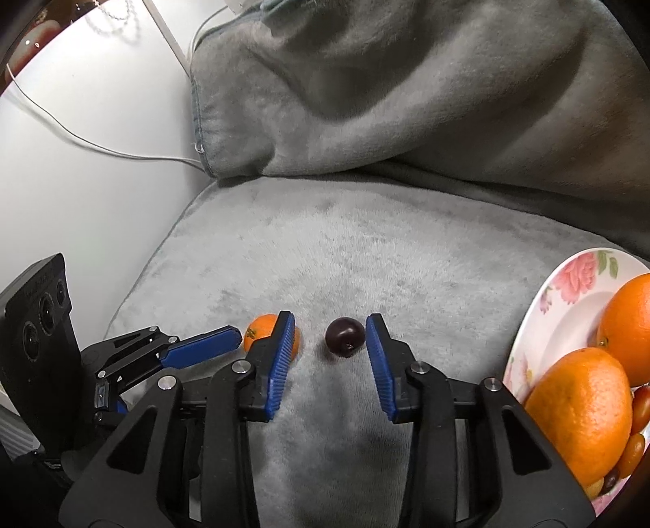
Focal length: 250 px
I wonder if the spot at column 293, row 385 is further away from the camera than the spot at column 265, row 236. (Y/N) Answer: N
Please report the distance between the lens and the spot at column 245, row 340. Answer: Depth: 148 millimetres.
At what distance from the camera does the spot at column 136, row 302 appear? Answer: The depth is 255 millimetres.
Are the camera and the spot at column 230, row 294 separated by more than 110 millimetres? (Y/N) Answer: Y
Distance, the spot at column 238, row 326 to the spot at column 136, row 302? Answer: Approximately 193 millimetres.
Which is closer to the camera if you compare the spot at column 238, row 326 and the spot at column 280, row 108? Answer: The spot at column 238, row 326, it seems.
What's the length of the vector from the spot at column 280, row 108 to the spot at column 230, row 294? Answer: It's about 189 millimetres.
